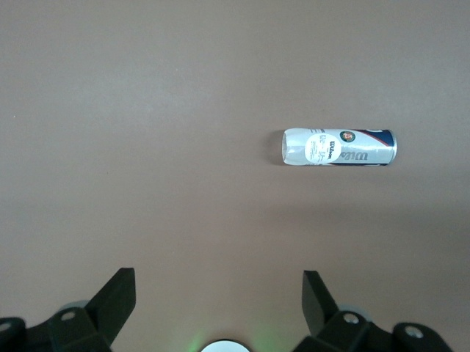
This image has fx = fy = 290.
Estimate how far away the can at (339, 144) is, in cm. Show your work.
Real span ≈ 7.1 cm
Edges: (339, 129), (339, 165)
Span in the image = 165 - 129 = 36 px
Depth = focal length * real span / span in the image = 290 * 7.1 / 36 = 57.2 cm
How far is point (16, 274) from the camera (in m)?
0.68
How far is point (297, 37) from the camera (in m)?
0.58
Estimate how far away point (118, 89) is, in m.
0.60
